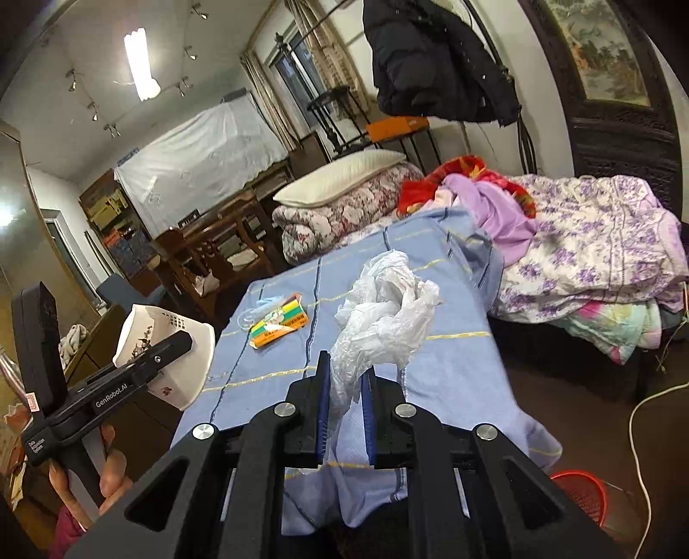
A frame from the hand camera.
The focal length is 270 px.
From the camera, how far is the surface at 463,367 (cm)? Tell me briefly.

That's 24.8 cm.

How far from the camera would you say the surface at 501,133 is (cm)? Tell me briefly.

105.5 cm or so.

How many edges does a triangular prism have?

A triangular prism has nine edges.

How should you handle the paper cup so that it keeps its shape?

Grip it gently, because squeezing too hard could crush its thin sides.

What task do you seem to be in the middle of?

I seem to be picking up and tidying away light litter from around a bed.

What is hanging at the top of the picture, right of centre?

A black padded jacket

